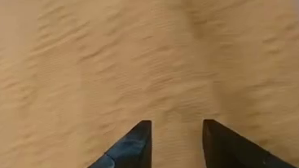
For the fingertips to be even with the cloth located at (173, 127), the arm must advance 0.015 metres.
